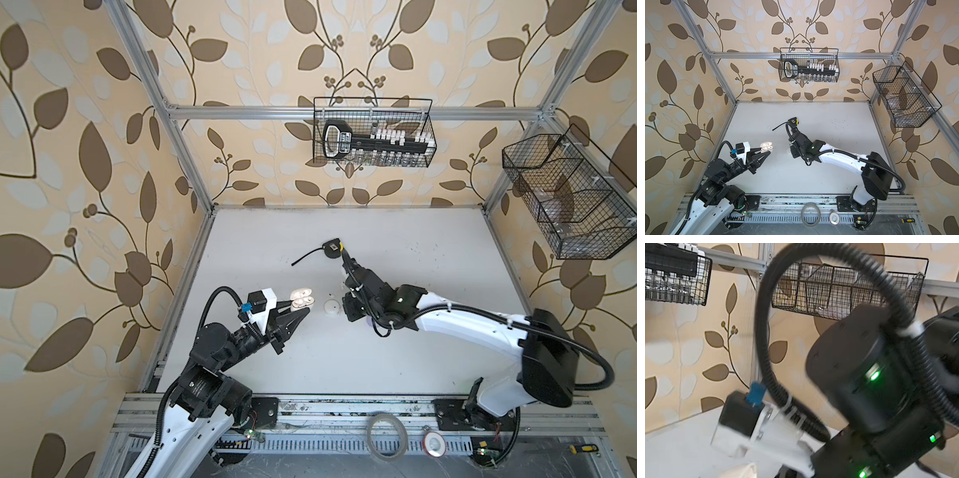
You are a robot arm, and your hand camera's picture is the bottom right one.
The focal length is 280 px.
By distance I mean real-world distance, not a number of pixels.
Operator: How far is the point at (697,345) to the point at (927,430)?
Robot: 72.6cm
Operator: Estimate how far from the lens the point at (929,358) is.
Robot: 18.8cm
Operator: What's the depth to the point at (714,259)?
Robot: 79.5cm
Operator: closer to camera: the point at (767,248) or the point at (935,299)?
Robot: the point at (935,299)
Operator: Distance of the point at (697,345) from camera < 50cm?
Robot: nope
